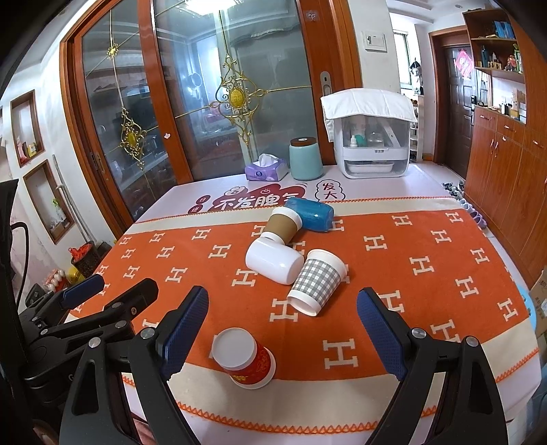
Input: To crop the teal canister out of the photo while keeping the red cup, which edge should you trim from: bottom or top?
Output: Top
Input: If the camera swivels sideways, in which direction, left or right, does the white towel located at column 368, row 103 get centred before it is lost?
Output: Right
